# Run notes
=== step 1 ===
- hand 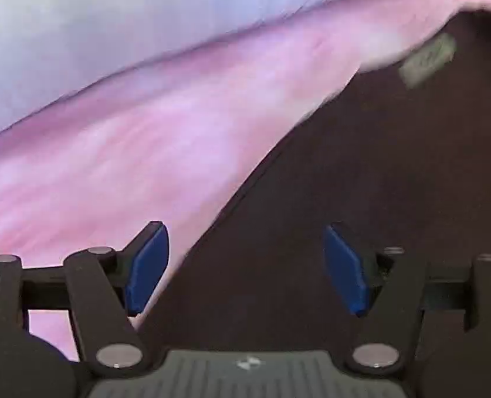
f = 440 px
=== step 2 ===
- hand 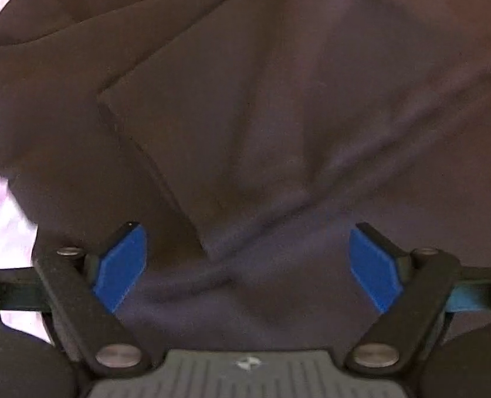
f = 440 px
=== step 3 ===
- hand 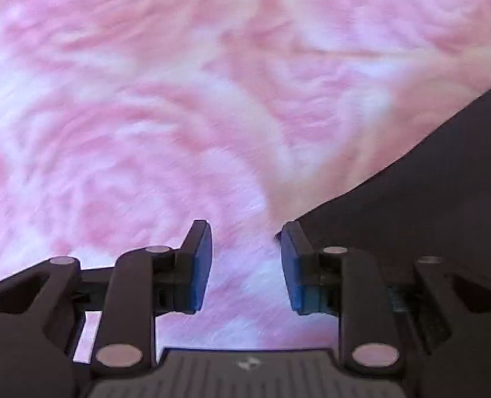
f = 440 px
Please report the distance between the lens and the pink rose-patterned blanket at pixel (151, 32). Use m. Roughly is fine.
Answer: 0.20 meters
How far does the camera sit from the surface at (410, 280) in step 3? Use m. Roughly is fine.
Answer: 0.09 meters
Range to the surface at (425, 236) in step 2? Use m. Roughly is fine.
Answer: 0.19 meters
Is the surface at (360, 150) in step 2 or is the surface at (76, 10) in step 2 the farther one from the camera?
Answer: the surface at (76, 10) in step 2
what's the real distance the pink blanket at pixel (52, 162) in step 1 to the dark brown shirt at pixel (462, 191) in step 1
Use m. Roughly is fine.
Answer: 0.23 meters
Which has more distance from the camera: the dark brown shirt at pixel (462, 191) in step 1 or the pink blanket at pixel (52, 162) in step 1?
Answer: the pink blanket
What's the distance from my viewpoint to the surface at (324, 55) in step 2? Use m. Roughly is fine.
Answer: 0.21 meters
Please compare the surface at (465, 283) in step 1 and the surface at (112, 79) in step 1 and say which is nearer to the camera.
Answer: the surface at (465, 283) in step 1
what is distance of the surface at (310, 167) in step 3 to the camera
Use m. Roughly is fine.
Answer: 0.19 meters
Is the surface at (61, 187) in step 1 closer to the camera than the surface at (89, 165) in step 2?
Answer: no
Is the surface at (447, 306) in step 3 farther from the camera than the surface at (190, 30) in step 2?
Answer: no
